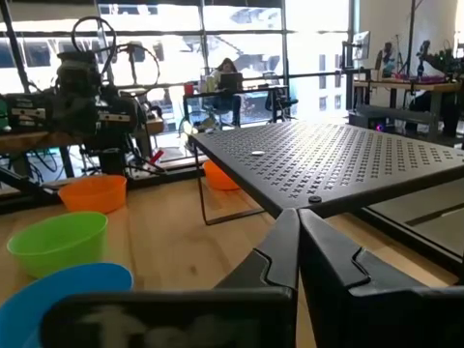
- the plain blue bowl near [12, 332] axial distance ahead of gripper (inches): 5.0
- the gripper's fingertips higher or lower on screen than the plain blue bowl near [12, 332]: higher
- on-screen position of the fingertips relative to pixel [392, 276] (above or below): above
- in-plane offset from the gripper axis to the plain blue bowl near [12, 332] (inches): 10.1 left / 7.4 down
